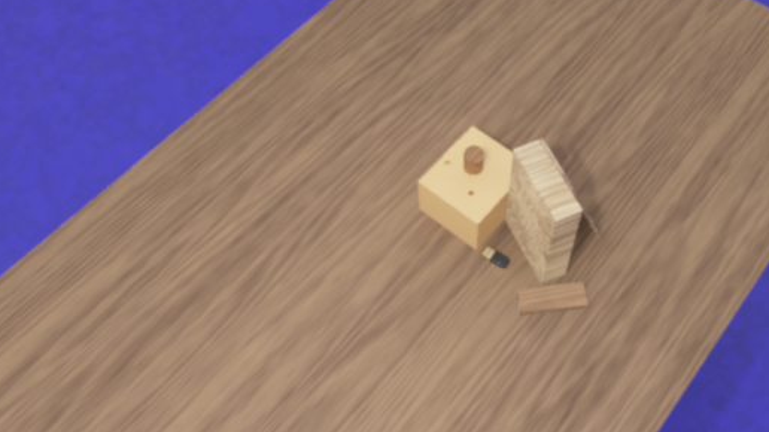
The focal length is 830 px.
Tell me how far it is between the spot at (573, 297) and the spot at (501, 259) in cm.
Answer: 10
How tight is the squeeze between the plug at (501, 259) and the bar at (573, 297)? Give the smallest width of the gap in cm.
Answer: 3
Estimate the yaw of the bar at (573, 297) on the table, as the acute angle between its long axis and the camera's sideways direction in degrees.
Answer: 4
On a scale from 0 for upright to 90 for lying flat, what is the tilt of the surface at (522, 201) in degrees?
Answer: 0
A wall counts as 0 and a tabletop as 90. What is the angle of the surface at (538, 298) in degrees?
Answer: 90
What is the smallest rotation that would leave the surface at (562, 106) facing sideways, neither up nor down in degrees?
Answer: 90
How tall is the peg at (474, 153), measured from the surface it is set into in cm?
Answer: 3
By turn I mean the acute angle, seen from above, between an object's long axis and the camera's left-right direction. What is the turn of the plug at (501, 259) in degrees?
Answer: 37
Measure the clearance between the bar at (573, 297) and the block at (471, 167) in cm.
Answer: 8
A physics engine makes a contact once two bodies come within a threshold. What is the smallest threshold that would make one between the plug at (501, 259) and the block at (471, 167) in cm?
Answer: 1
